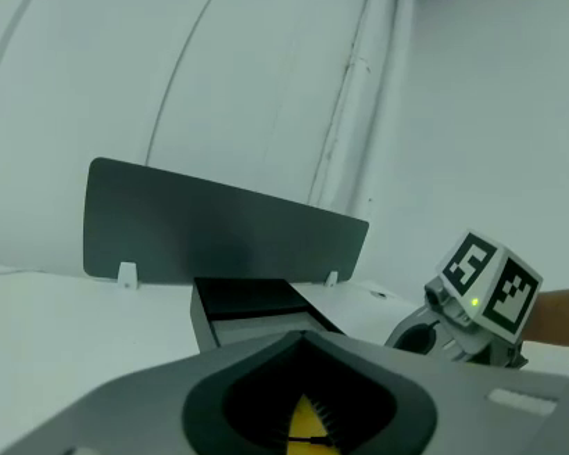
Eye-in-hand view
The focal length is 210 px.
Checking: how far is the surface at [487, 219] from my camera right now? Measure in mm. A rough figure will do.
554mm
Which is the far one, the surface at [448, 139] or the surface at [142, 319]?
the surface at [448, 139]
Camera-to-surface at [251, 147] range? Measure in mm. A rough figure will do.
574mm
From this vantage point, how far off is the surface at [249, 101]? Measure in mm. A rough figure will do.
532mm
